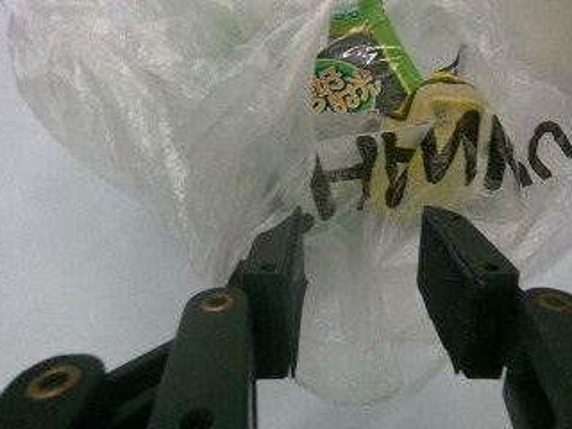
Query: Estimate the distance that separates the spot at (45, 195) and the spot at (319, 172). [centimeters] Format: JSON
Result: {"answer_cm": 15.2}
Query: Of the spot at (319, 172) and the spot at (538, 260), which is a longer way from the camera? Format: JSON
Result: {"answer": "spot at (538, 260)"}
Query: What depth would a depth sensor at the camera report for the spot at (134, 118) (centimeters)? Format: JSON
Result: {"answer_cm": 12.2}
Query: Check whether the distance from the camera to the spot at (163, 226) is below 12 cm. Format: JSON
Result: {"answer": false}
